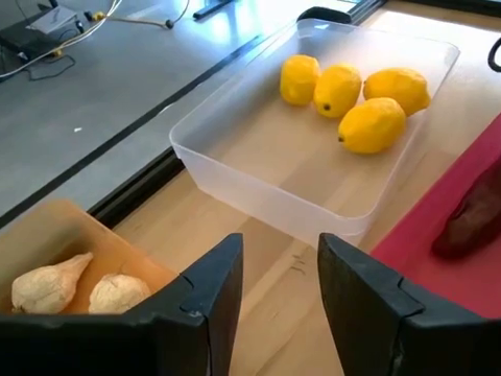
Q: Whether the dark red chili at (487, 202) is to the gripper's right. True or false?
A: true
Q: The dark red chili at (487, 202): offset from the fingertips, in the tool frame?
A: 17.1 centimeters to the right / 4.0 centimeters down / 14.3 centimeters forward
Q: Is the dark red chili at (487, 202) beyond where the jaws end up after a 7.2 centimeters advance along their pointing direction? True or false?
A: true
